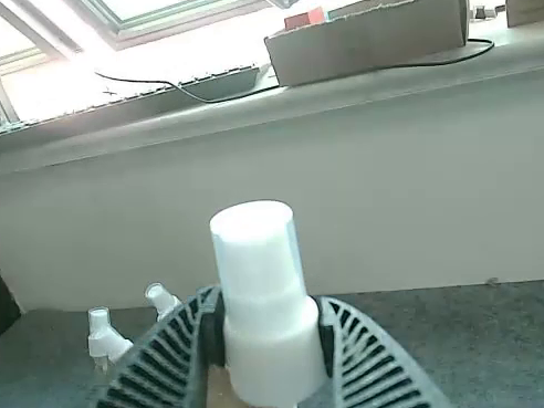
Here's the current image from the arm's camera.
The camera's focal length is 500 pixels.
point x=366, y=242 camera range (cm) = 57
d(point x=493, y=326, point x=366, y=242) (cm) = 16
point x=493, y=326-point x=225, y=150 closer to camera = point x=493, y=326
